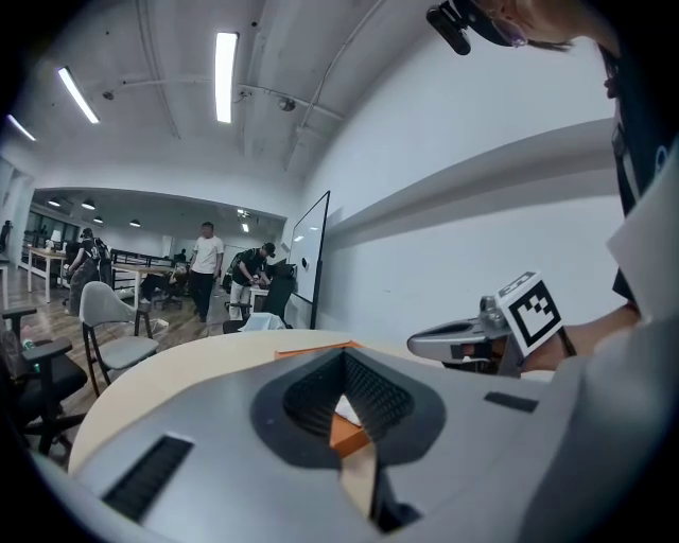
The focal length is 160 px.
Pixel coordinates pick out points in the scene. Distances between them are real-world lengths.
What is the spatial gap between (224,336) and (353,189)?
1.194 meters

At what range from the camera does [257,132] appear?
1903 millimetres

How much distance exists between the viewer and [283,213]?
111.69 inches

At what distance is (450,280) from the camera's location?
0.604 metres

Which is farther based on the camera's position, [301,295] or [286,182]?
[286,182]

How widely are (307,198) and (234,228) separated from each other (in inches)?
129.58

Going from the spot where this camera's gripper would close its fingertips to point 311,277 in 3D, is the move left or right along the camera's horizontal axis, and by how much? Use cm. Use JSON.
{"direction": "left", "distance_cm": 22.9}

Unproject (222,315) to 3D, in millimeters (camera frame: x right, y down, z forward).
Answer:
(-2376, 890, 2752)

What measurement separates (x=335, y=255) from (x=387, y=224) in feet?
2.311

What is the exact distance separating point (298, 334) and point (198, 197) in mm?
3081

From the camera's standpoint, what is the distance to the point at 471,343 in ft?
0.436

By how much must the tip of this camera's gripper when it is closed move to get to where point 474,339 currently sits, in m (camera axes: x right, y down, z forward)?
(0.133, 0.018, 0.020)

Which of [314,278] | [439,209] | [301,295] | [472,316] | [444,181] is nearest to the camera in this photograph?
[472,316]

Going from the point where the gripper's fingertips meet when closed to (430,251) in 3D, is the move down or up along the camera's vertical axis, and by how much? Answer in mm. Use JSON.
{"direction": "up", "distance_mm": 149}

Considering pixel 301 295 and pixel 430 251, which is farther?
pixel 301 295

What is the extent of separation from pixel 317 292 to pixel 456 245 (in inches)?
34.01

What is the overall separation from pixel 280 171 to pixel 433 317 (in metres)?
3.456

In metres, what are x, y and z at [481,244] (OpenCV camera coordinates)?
(0.553, -0.107, 0.502)

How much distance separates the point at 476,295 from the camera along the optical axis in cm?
49.8

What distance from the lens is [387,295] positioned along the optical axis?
913mm

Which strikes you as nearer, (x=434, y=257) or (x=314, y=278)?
(x=434, y=257)

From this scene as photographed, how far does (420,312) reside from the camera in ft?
2.323

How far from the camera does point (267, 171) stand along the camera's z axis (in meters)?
2.651

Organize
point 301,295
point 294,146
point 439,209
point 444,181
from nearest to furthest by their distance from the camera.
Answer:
point 444,181
point 439,209
point 301,295
point 294,146

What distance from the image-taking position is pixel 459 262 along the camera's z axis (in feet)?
1.887

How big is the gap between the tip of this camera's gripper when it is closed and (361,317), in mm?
1029

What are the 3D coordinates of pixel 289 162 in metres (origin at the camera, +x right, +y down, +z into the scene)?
(-0.941, -2.025, 2.561)
